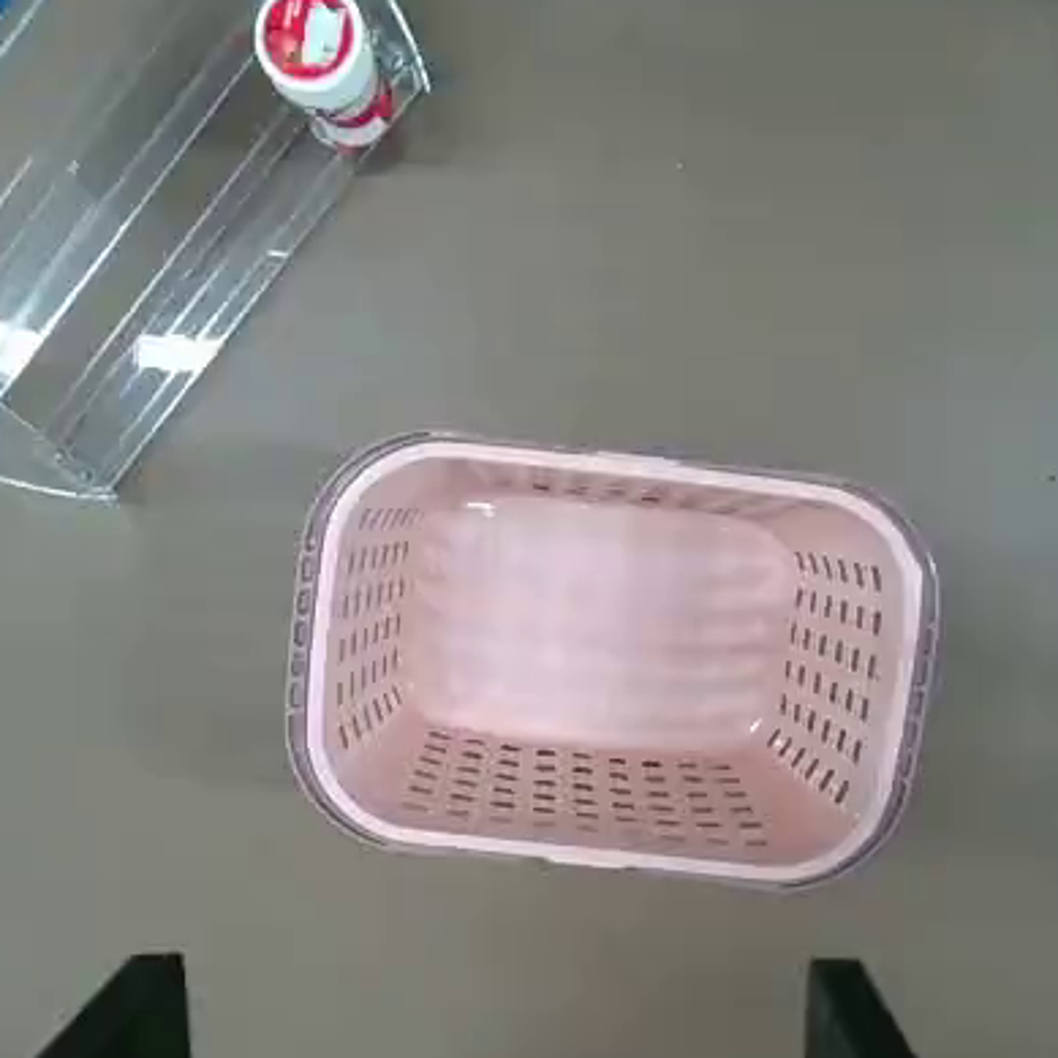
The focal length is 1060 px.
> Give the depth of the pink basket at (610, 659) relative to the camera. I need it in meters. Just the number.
0.667
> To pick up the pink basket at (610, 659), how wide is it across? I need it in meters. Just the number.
0.199
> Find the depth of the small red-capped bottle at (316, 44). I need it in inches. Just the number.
20.1
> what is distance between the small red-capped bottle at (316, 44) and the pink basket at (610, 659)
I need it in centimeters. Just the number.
37.3
